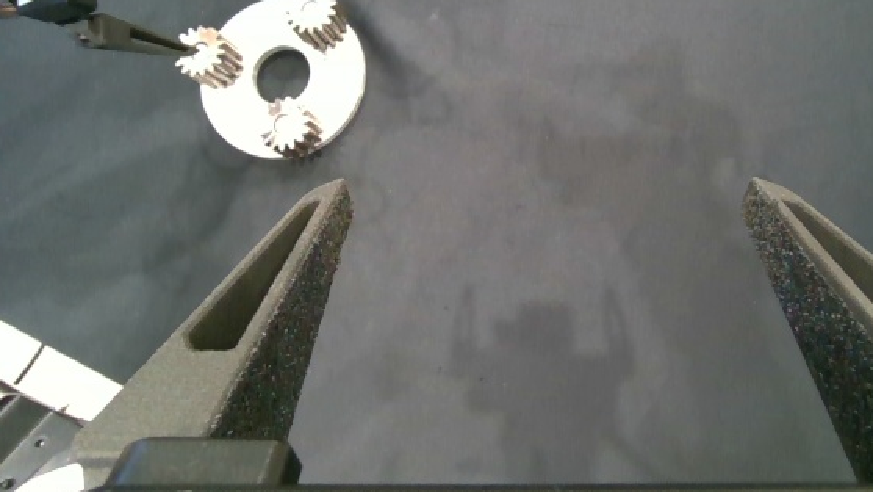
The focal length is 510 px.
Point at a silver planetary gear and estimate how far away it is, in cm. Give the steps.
Location: (293, 137)
Edge pixels: (269, 115), (316, 145)
Size in pixels = √((316 - 269)² + (145 - 115)²) = 56 px
Physical size ≈ 4.5 cm
Distance = focal length × physical size / size in pixels = 510 × 4.5 / 56 = 41.0 cm
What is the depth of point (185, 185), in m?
0.41
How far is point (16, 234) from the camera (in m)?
0.42
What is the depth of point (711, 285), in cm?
37.3
